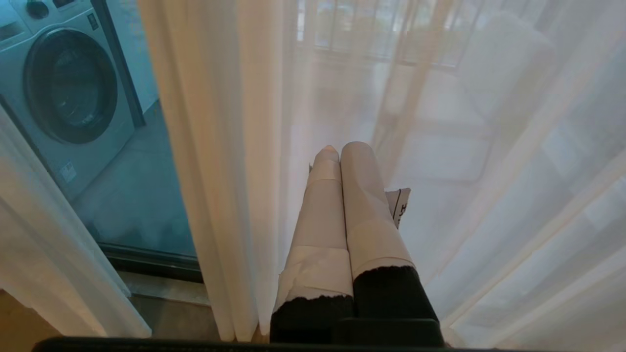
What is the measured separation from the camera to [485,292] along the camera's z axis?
0.843 m

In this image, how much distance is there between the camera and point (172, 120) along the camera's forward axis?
0.448 meters

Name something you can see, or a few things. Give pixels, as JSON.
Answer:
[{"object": "sheer fabric", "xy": [489, 147]}]
